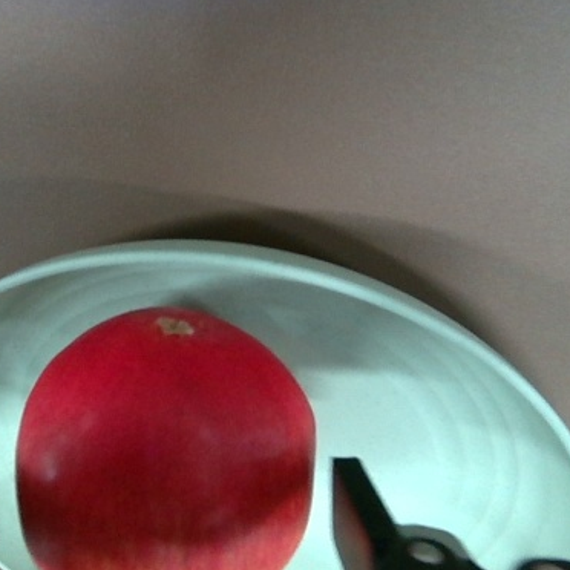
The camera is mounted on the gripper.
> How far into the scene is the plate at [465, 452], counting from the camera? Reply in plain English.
The range from the camera to the plate at [465, 452] is 17.5 cm.
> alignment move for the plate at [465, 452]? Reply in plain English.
The alignment correction needed for the plate at [465, 452] in the tool frame is 8.9 cm right and 0.0 cm up.
